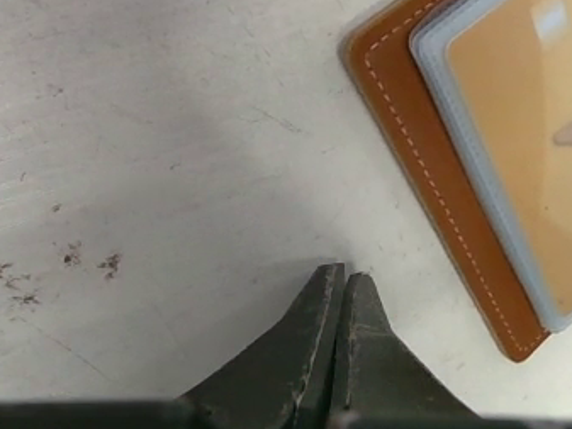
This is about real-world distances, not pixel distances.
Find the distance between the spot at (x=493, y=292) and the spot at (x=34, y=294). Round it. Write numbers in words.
ten centimetres
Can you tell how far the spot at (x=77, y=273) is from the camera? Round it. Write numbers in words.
thirteen centimetres
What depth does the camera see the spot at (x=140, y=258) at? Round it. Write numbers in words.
fourteen centimetres
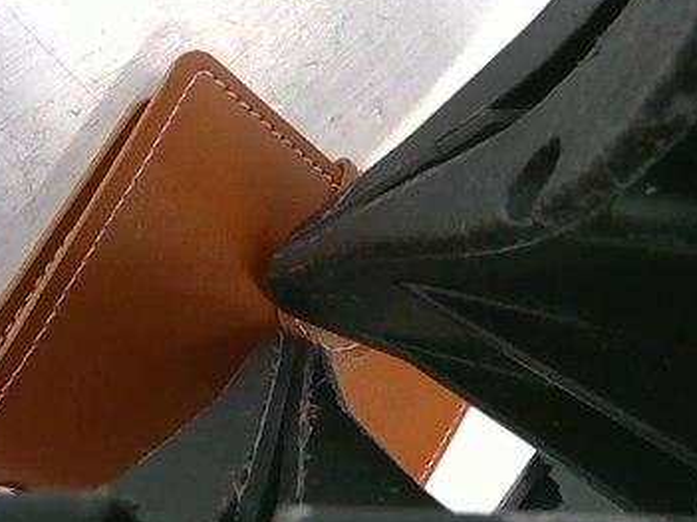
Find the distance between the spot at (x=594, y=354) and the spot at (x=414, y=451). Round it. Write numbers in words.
eight centimetres
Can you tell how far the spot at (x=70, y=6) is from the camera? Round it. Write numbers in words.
thirteen centimetres
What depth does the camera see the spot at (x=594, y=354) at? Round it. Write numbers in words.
ten centimetres
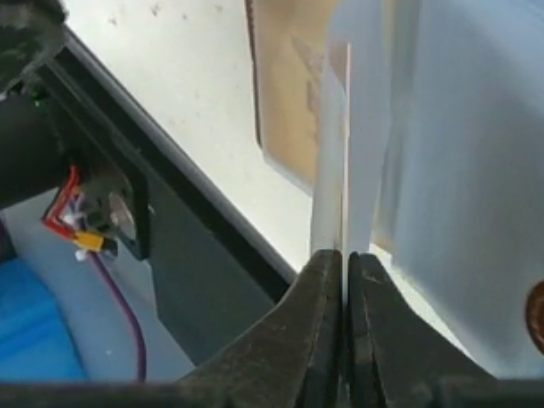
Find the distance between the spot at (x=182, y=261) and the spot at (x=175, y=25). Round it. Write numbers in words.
fifteen centimetres
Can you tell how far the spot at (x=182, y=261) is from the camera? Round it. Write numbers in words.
thirty-nine centimetres
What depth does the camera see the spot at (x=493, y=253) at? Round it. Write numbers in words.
seventeen centimetres
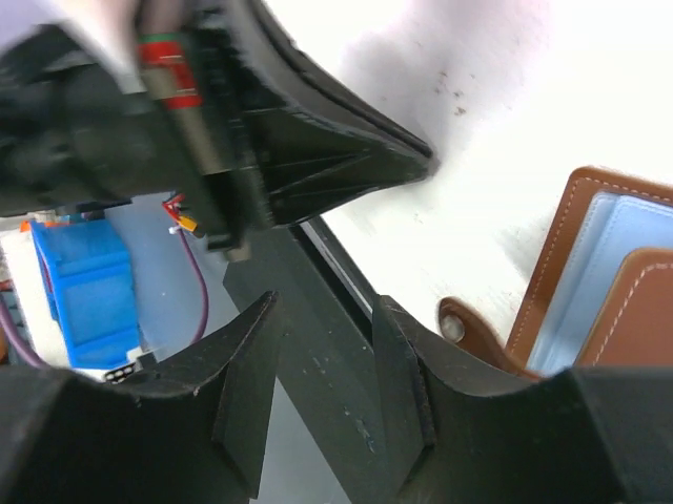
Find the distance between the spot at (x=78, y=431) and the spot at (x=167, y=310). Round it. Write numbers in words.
sixty centimetres
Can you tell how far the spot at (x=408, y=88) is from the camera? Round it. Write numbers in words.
twenty centimetres
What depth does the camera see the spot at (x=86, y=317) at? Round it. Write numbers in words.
sixty-six centimetres
